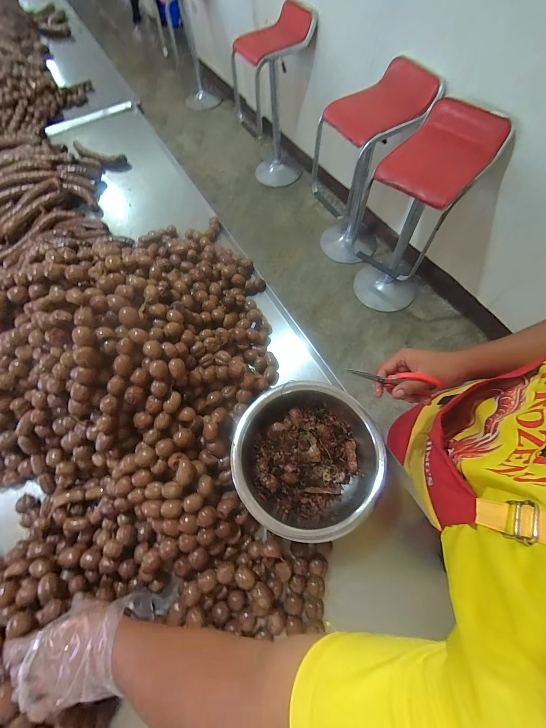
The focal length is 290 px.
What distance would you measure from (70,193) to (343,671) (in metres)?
1.367

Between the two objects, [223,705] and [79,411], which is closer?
[223,705]

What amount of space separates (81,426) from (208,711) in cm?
47.9

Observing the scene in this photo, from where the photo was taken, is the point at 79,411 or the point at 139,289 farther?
the point at 139,289

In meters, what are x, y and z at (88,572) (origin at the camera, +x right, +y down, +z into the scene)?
(-0.344, 0.389, 0.541)

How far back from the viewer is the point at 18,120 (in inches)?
49.77

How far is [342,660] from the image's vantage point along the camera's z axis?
0.745 feet

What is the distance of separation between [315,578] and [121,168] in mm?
1482

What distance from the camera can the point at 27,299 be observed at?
604 mm

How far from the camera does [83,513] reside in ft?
1.989

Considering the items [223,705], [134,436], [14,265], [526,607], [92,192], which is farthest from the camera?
[92,192]

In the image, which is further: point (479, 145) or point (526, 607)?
point (479, 145)

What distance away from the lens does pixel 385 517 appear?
1.991ft

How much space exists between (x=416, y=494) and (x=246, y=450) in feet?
1.226

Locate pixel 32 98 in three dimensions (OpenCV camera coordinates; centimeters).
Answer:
(-104.1, -114.6, 125.4)

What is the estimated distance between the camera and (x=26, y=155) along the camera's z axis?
101.5cm

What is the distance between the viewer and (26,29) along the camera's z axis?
154.6 cm

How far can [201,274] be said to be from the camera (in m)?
0.760

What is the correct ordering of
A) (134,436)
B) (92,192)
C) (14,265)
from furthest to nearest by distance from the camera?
(92,192) > (14,265) > (134,436)

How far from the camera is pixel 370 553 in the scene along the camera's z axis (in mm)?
576

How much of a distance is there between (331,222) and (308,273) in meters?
0.538

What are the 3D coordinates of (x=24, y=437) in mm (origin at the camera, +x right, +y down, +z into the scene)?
(-517, 152, 603)

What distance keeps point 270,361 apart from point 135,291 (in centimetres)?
34.2
